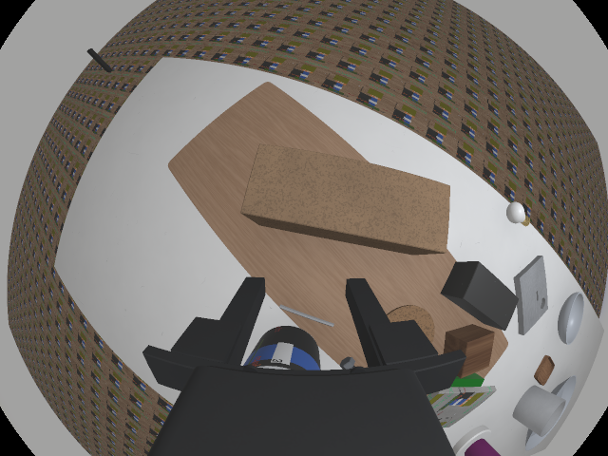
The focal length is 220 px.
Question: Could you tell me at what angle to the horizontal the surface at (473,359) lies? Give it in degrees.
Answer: Around 0°.

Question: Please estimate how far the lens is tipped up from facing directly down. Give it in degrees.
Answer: Around 8°.

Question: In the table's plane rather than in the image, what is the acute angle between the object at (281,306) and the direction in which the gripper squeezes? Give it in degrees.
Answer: Around 20°.

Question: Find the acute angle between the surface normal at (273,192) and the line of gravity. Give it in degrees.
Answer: Around 0°.

